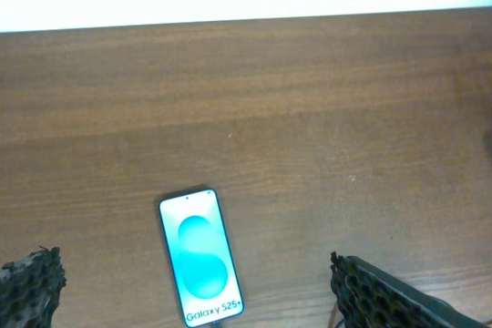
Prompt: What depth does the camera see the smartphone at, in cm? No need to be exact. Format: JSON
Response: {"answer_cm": 37}

